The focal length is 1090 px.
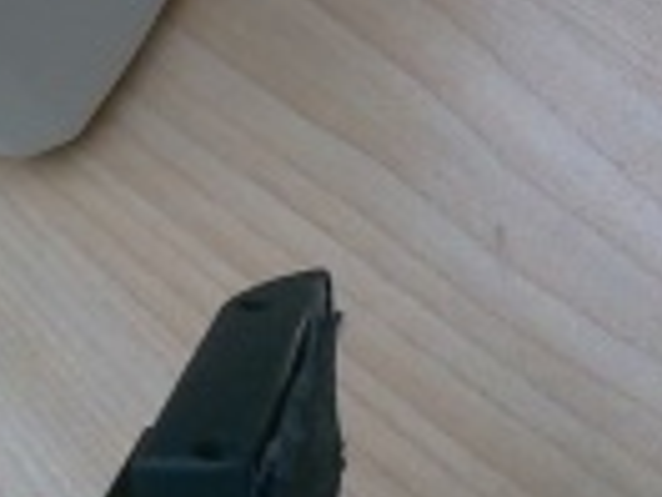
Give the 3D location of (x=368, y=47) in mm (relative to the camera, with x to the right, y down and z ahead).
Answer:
(7, -36, 197)

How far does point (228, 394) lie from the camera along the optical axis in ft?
0.269

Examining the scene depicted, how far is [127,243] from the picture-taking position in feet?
0.629

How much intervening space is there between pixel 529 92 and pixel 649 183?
0.088ft

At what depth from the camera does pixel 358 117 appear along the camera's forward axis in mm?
192

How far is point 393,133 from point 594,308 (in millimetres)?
47

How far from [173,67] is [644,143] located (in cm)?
8.6

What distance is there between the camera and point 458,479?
0.164 meters

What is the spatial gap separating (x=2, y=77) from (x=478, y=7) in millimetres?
81

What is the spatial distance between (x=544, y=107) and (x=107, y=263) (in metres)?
0.079

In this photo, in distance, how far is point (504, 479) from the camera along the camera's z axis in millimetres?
162

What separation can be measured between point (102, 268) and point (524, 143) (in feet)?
0.245

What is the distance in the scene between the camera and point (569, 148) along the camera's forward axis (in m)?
0.181

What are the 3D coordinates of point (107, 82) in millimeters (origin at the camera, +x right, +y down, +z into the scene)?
(-37, -28, 194)

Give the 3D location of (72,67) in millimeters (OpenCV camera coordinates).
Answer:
(-41, -29, 184)

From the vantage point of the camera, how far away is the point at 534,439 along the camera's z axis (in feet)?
0.537

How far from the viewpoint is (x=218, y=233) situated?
189 millimetres

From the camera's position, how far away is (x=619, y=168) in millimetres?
178
